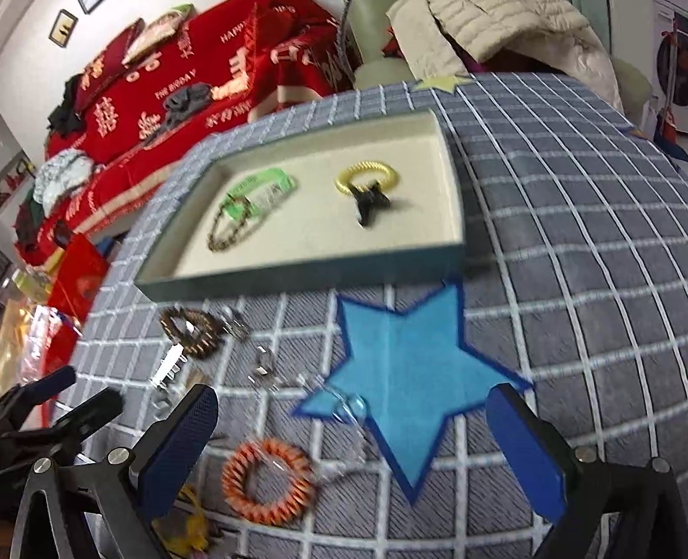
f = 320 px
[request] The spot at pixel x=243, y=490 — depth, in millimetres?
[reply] 149 millimetres
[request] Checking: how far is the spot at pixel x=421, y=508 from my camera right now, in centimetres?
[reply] 12.3 centimetres
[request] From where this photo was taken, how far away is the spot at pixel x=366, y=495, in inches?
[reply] 5.3 inches
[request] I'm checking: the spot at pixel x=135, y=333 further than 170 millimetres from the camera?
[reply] yes
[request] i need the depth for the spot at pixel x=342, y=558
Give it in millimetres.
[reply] 115 millimetres
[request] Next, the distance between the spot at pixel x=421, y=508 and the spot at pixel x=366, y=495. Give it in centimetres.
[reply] 2.9 centimetres
